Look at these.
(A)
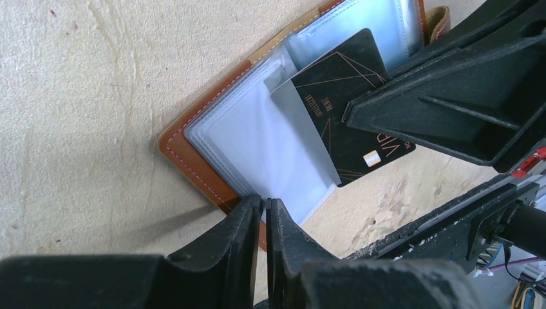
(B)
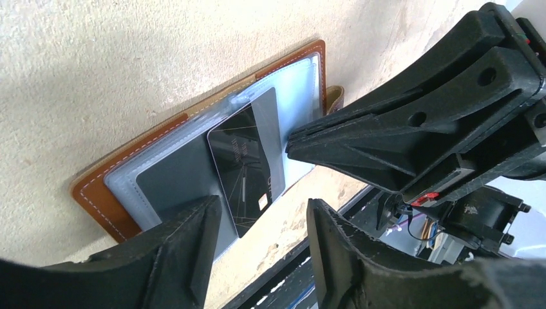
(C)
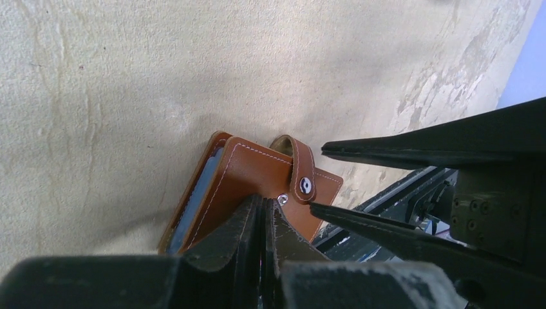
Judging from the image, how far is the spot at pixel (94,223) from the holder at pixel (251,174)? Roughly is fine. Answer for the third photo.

roughly 7 centimetres

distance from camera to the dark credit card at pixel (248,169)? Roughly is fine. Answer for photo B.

roughly 17 centimetres

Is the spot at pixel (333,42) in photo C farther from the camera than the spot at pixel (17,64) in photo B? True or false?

true

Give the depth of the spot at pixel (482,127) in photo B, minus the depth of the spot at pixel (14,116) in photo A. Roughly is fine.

3 centimetres

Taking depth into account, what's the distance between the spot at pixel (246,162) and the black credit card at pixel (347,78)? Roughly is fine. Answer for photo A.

roughly 7 centimetres

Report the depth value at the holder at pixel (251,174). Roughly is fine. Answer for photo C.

roughly 14 centimetres

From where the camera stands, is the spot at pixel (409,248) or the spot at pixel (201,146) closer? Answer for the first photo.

the spot at pixel (201,146)

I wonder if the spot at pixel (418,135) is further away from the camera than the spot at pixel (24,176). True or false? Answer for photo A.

true

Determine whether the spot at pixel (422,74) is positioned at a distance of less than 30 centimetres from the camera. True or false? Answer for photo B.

true

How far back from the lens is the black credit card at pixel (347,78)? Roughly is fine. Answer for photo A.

roughly 14 centimetres

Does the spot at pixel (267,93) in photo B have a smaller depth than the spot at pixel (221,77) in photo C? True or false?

false

